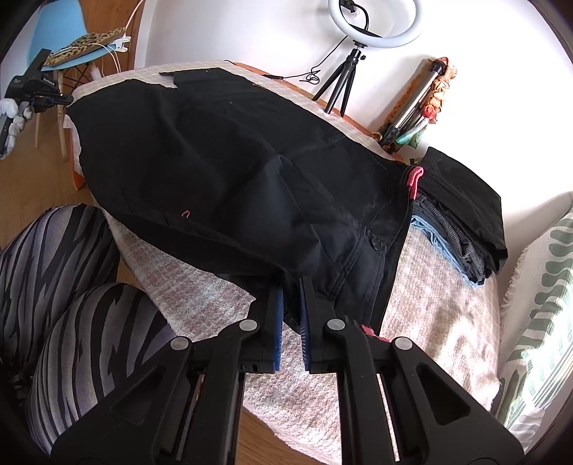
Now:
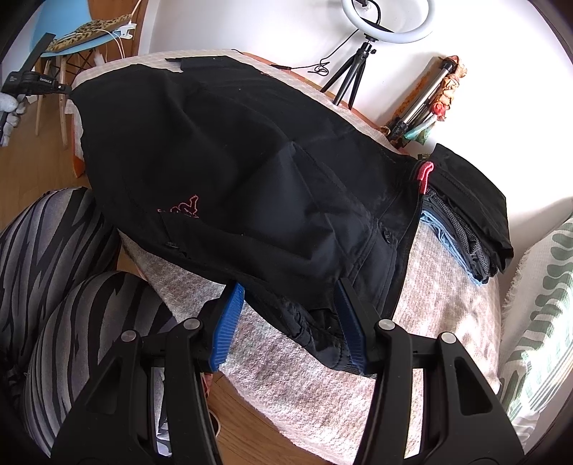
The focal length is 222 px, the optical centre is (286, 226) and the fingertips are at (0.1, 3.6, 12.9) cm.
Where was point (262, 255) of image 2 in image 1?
[249, 266]
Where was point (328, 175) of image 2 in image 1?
[315, 186]
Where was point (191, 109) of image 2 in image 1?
[183, 126]
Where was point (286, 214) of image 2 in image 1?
[273, 226]
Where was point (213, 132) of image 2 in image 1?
[204, 148]
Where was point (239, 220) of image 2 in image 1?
[228, 234]
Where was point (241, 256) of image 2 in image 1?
[230, 267]
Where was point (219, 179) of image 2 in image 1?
[209, 194]
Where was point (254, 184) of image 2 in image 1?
[242, 198]
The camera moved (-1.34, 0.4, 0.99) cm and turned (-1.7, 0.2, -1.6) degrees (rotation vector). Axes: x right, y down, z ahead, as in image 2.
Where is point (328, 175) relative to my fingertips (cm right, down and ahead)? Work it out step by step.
In image 1: (315, 186)
Lens distortion: too large to triangulate
Depth by eye ≈ 23.6 cm
Right of the camera ≈ 4.6 cm
Down from the camera ≈ -5.6 cm
Offset = (right, down, depth) - fingertips = (4.6, -5.6, 23.6) - (0.1, 3.6, 12.9) = (4.5, -9.2, 10.7) cm
Between the fingers? no
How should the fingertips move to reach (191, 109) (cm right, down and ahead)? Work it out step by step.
In image 1: (183, 126)
Lens distortion: too large to triangulate
Depth by eye ≈ 23.6 cm
Right of the camera ≈ -12.2 cm
Down from the camera ≈ -15.0 cm
Offset = (right, down, depth) - fingertips = (-12.2, -15.0, 23.6) - (0.1, 3.6, 12.9) = (-12.3, -18.6, 10.7) cm
Between the fingers? no
